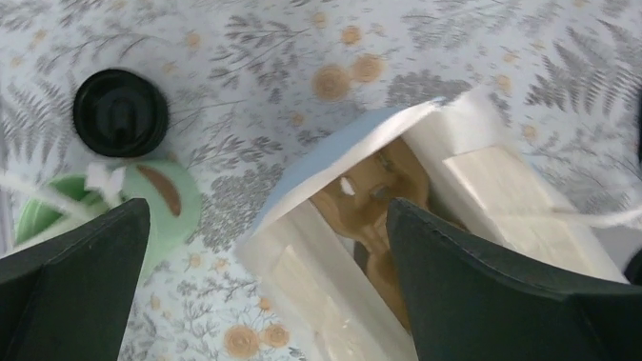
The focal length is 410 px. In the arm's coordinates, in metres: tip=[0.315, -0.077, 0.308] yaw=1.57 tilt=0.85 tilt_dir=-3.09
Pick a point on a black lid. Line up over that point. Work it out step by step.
Black lid: pixel (118, 107)
Going straight down, the gripper lands at: (289, 160)
Gap right in the image ≈ -0.175 m
Gap up in the image ≈ 0.055 m
Image right, in the arm's axes = (cos(yaw), sin(yaw)) = (cos(1.57), sin(1.57)) = (0.001, 1.000)
Image up, in the arm's axes = (-sin(yaw), cos(yaw)) = (-1.000, 0.001)
Move = gap right × image right + gap up × image up = -0.175 × (0.001, 1.000) + 0.055 × (-1.000, 0.001) = (-0.055, -0.175) m
Goal = tip + move = (0.315, -0.077) + (-0.055, -0.175) = (0.260, -0.252) m
Distance to move = √((-0.055)² + (-0.175)²) = 0.183 m
Lined up already (within 0.02 m)? 0.183 ≥ 0.02, so no
